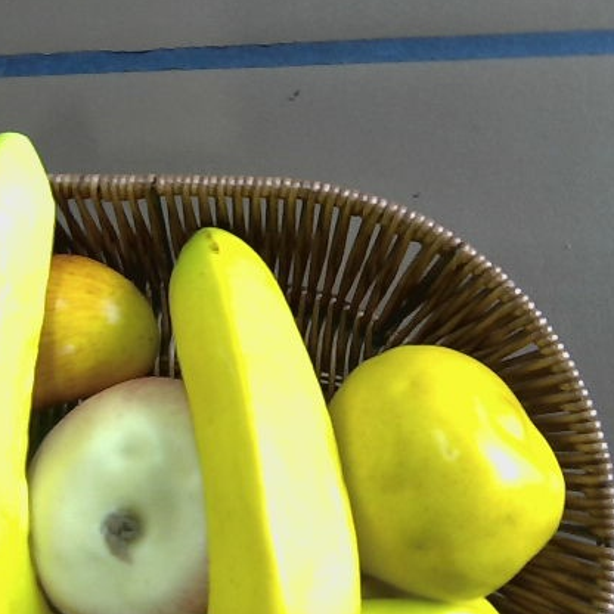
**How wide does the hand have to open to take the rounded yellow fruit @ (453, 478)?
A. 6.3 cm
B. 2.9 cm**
A

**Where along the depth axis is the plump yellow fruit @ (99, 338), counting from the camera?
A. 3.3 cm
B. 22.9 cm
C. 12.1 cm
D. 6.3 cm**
B

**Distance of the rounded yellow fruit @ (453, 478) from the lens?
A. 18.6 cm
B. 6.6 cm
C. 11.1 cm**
A

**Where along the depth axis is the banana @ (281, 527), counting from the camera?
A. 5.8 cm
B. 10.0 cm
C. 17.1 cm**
C

